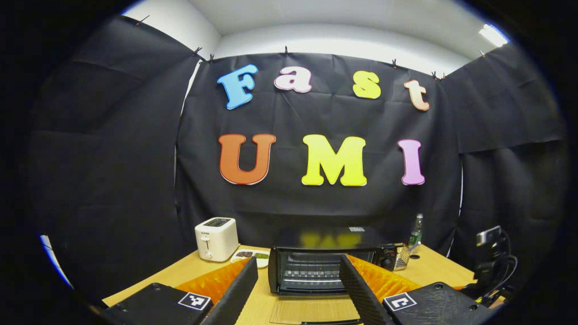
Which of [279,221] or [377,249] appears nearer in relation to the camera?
[377,249]

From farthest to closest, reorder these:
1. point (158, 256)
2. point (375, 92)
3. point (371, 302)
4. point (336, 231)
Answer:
point (375, 92), point (158, 256), point (336, 231), point (371, 302)

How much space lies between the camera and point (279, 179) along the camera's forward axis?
95.7 centimetres

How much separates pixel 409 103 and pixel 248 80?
1081 mm

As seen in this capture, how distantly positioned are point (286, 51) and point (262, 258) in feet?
5.08

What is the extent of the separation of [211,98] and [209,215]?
84.9 centimetres

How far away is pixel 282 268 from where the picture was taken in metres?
0.43

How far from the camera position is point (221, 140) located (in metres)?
1.02

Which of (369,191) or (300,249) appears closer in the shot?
(300,249)

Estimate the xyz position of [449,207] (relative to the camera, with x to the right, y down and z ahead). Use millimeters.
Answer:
(1035, 295, 786)

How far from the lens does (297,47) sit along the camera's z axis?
118.9 centimetres

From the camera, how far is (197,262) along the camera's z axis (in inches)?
22.26

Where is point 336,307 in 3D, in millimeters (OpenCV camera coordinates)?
(124, 451, 330)

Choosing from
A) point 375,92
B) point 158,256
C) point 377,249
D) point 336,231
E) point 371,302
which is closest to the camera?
point 371,302

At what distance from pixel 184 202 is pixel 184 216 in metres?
0.10

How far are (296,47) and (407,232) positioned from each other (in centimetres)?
168.7

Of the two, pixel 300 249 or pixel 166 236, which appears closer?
pixel 300 249

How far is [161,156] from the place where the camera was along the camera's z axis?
82.8 centimetres

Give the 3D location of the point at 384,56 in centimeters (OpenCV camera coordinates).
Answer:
(74.6, -102.7, 108.7)

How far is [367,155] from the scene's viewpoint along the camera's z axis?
94.3cm

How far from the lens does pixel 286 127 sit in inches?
40.44

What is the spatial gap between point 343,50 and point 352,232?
1.47m

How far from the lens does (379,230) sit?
2.753 ft
